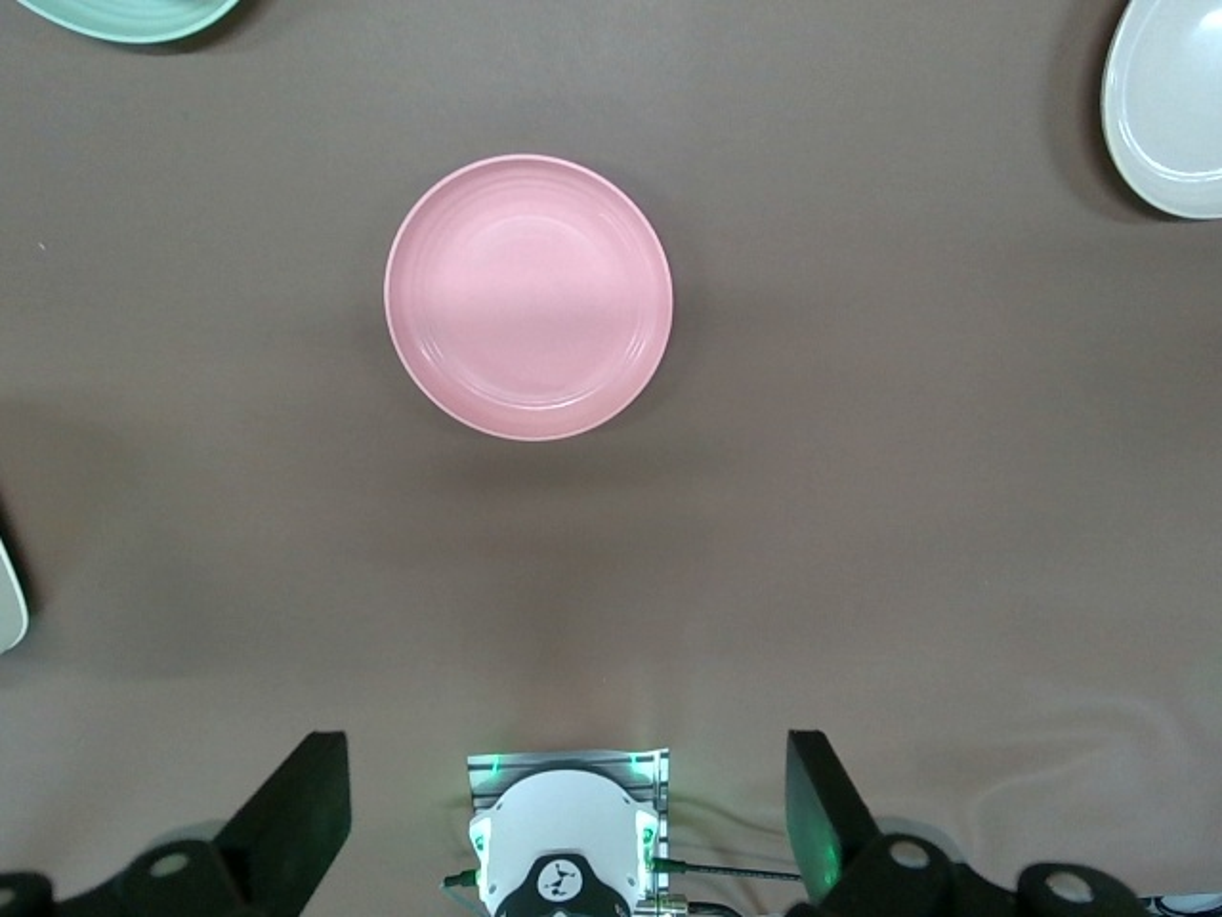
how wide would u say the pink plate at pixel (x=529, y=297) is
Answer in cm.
19.9
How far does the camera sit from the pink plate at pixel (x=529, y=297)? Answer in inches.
20.9
